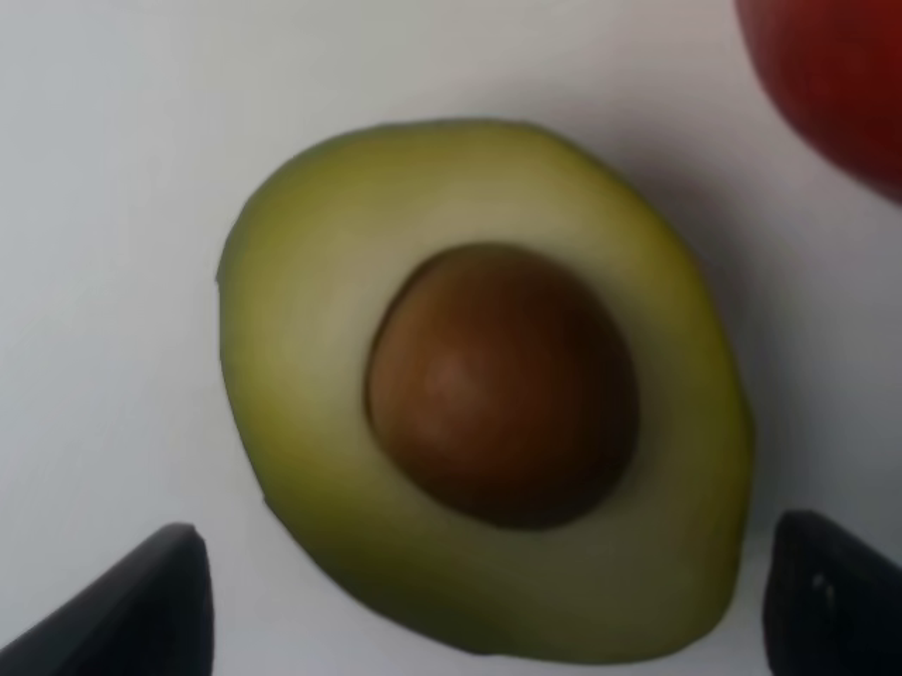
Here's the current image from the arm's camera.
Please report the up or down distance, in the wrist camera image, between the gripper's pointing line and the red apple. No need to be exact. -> 7 cm up.
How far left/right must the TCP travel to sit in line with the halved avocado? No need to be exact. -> 2 cm to the right.
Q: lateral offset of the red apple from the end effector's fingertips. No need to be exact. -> 3 cm to the right.
